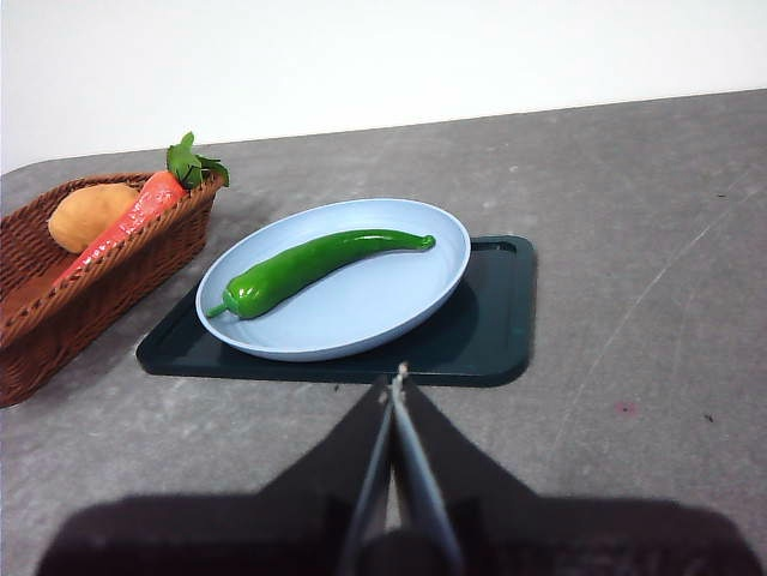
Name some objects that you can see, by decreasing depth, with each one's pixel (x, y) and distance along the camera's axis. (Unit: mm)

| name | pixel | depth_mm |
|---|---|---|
| brown potato | [86, 213] | 481 |
| orange carrot | [162, 190] | 472 |
| light blue plate | [368, 304] | 382 |
| green chili pepper | [257, 291] | 378 |
| brown wicker basket | [43, 327] | 355 |
| dark green tray | [481, 336] | 332 |

